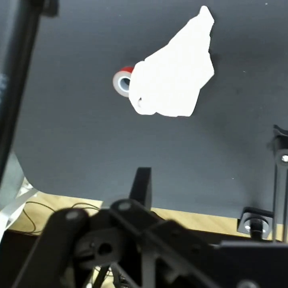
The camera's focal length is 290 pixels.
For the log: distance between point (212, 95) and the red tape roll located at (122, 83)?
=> It's about 6.8 in.
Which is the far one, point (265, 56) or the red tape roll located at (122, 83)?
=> The red tape roll located at (122, 83) is deeper.
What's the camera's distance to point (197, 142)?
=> About 24.2 in from the camera.
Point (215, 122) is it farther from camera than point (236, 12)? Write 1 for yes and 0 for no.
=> 1
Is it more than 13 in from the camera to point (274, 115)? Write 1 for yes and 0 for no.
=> 1
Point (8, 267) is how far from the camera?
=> About 87.9 in.
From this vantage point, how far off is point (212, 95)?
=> About 21.4 in.
